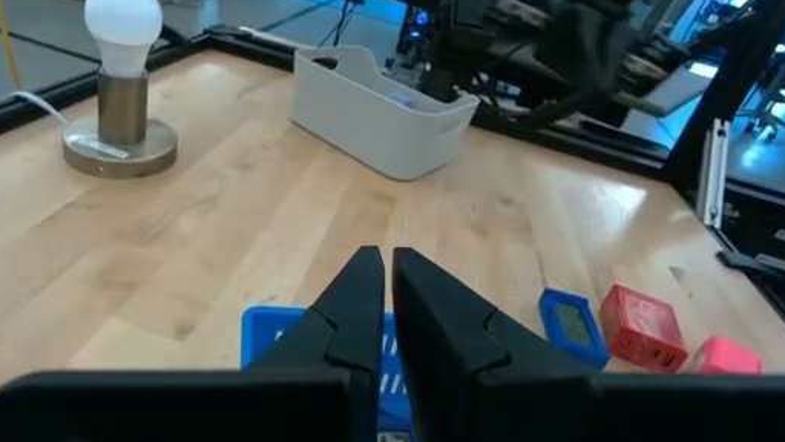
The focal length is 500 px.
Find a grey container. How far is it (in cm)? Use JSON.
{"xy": [399, 131], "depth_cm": 50.7}
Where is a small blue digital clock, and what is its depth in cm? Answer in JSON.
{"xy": [572, 332], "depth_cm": 35.3}
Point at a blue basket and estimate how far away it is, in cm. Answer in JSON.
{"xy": [266, 323], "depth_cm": 24.6}
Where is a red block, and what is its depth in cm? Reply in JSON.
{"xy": [644, 339], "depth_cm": 34.9}
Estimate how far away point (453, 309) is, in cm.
7.5
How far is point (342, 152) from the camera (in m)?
0.568
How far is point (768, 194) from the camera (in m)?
0.724
